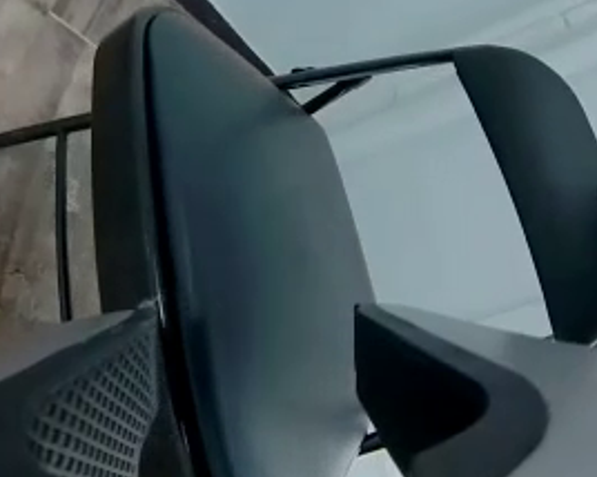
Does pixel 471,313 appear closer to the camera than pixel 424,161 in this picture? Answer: Yes.
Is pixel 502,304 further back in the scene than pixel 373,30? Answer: No.
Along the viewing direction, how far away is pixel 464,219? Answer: 1046 millimeters.
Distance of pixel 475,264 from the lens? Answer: 1005 millimeters.
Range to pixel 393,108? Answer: 1021 millimeters.
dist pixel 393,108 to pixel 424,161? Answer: 235 millimeters.
